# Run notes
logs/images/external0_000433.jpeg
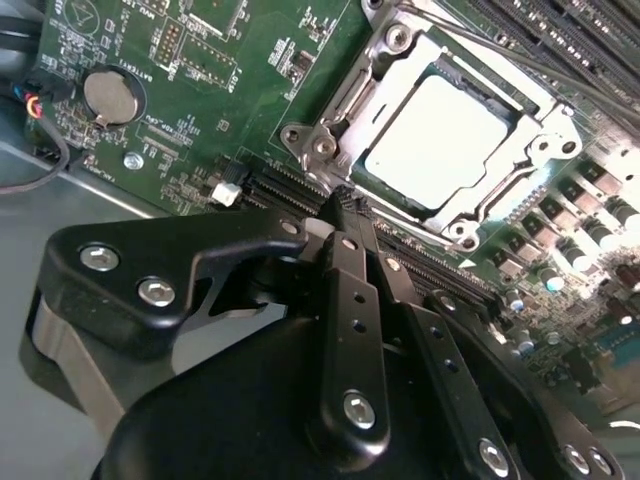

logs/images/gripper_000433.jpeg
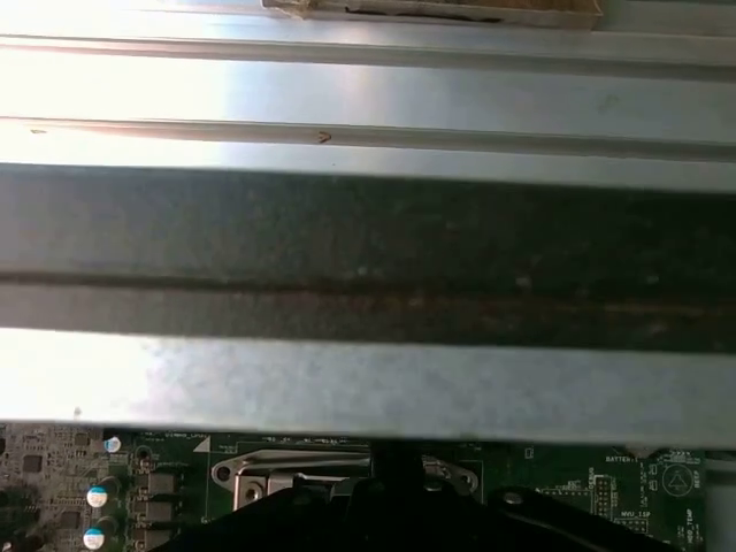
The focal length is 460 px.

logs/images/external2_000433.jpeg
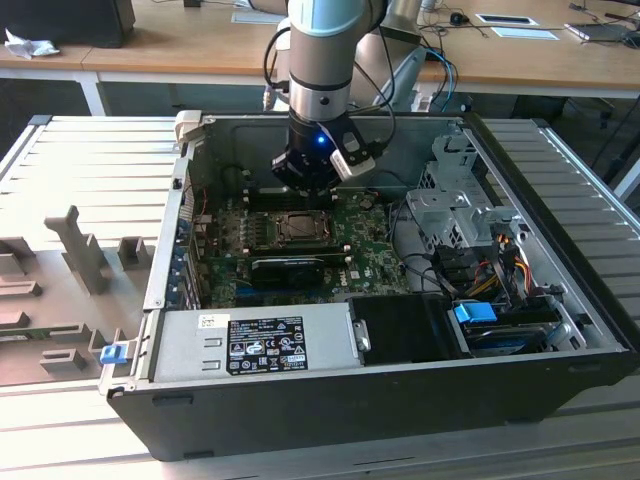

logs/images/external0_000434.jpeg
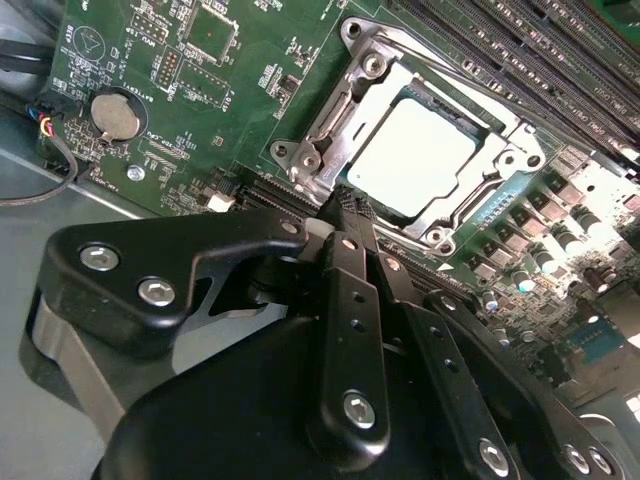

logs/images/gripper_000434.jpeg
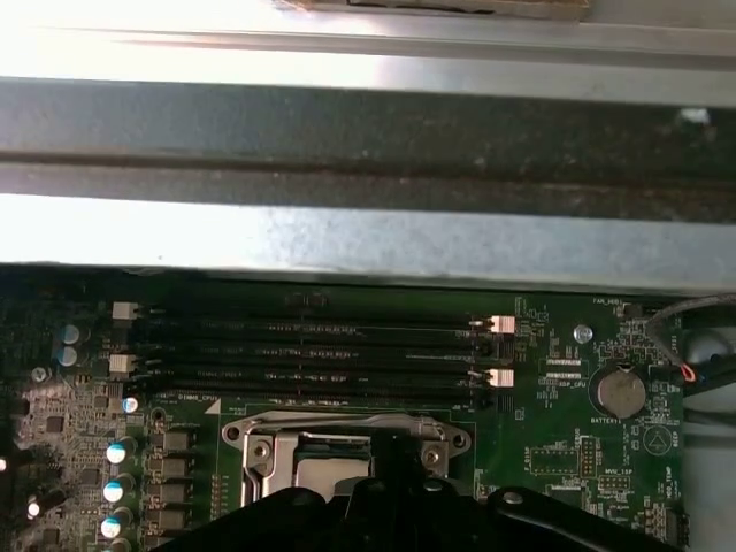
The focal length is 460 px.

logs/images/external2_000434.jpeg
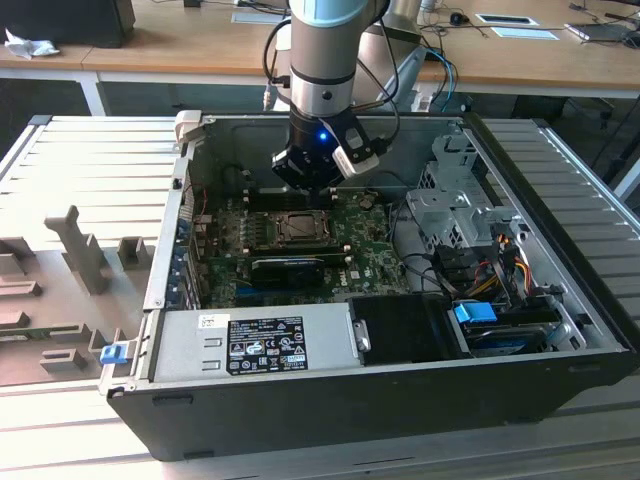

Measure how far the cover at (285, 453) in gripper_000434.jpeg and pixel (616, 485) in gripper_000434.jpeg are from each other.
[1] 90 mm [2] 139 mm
[2]
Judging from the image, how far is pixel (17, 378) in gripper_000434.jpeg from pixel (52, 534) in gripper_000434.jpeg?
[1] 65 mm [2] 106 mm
[1]
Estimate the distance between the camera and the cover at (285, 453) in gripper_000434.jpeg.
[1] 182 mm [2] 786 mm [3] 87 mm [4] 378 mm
[1]
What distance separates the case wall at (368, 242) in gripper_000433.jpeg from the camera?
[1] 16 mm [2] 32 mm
[2]
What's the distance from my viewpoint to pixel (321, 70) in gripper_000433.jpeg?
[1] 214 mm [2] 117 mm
[1]
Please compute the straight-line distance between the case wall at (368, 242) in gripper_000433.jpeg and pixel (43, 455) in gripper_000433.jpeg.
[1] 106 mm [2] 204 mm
[2]
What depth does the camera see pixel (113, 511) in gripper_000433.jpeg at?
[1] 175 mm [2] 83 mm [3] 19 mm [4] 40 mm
[1]
